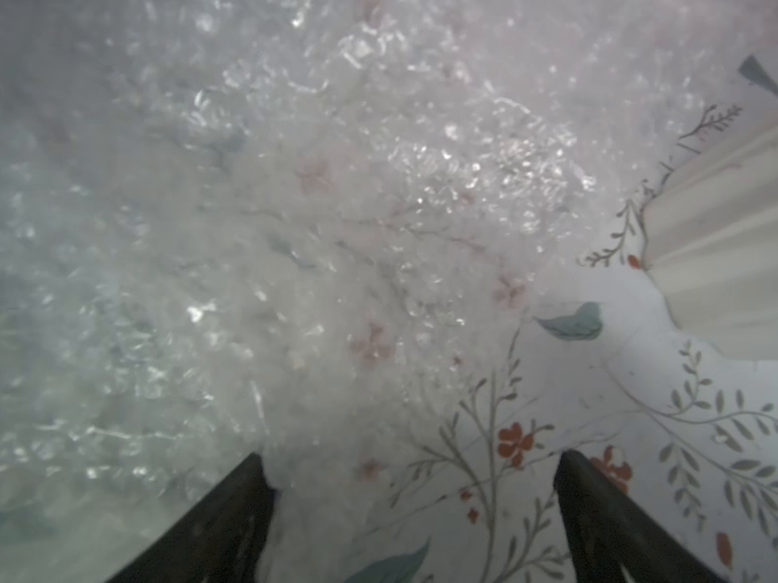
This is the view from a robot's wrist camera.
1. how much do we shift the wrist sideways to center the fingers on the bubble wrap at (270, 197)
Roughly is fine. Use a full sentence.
Relative to the jaws, the side-to-side position of the bubble wrap at (270, 197) is 6 cm left.
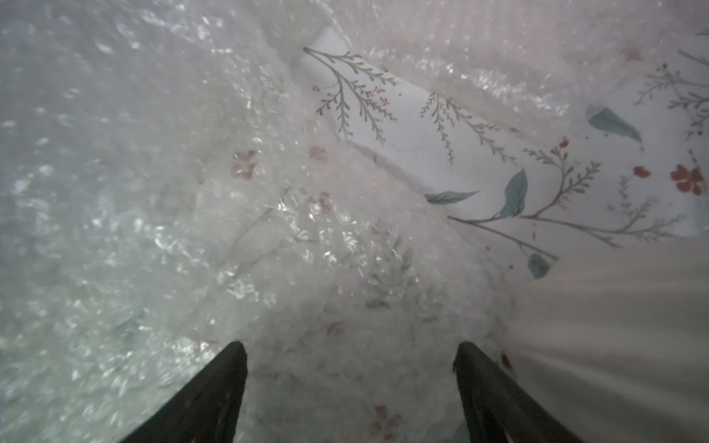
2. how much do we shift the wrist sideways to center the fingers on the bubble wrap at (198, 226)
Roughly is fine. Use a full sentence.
Relative to the jaws, the side-to-side position of the bubble wrap at (198, 226) is 8 cm left.
